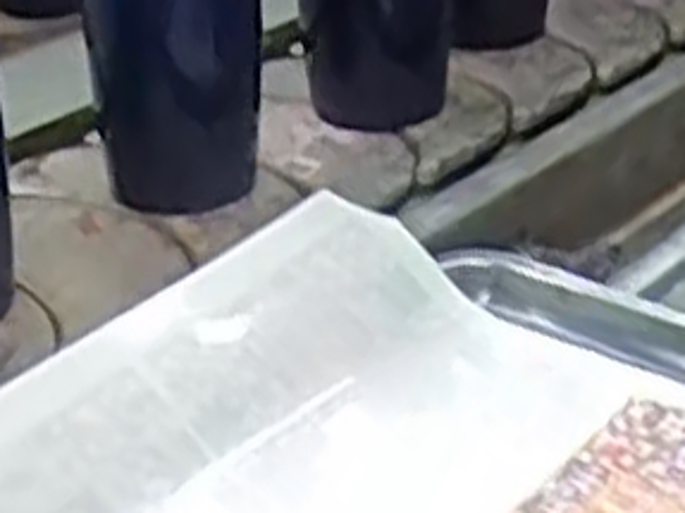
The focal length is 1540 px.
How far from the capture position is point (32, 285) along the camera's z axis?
707 mm

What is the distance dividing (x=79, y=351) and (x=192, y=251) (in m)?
0.140

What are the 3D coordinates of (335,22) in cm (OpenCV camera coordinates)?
(-0.4, -12.5, 81.8)

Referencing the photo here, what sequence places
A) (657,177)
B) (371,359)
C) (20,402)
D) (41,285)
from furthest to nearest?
(657,177) → (41,285) → (371,359) → (20,402)

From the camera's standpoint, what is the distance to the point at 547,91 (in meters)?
0.857

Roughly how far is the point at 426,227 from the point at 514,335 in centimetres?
8.7

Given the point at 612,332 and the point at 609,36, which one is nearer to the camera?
the point at 612,332

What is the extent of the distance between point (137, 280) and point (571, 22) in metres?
0.400

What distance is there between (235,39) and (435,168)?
12.3cm

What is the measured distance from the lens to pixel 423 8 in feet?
2.701

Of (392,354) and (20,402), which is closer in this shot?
(20,402)

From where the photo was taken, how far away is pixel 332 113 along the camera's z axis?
850mm

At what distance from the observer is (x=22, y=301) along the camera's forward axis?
68.9cm

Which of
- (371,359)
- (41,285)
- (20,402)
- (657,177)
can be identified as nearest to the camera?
(20,402)

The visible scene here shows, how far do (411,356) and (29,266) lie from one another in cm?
19.1

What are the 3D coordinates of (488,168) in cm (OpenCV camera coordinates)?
(7.6, -4.6, 79.7)

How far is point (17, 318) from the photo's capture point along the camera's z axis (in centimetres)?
67.9

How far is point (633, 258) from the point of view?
30.03 inches

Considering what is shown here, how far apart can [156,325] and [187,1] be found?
7.24 inches

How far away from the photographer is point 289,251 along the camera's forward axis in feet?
2.137

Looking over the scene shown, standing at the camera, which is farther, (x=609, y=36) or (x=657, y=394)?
(x=609, y=36)

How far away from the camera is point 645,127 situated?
2.653 feet

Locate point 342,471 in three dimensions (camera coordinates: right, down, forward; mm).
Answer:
(0, 82, 595)
